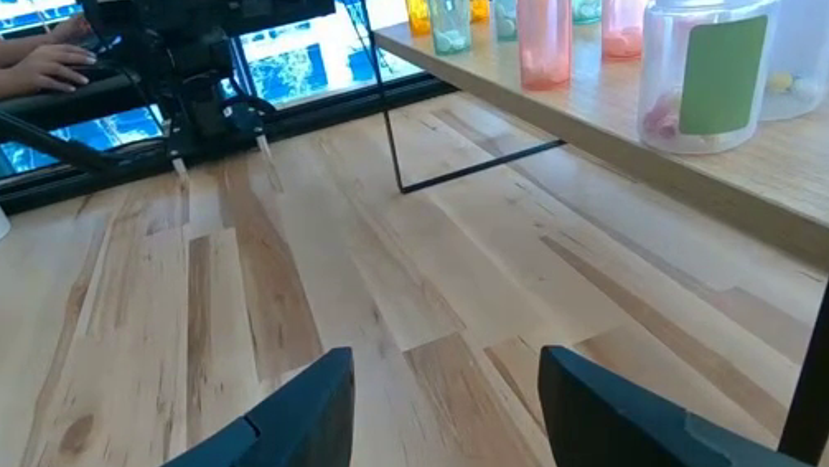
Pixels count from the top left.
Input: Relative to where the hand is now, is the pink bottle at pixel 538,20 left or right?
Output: Confirmed: right.
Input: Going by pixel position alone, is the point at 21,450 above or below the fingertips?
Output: In the image, the point at 21,450 is below the fingertips.
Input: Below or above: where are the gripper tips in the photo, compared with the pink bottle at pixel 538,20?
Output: The gripper tips appear below the pink bottle at pixel 538,20 in the photo.
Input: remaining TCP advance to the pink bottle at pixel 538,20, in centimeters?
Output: The pink bottle at pixel 538,20: 14.9 centimeters.
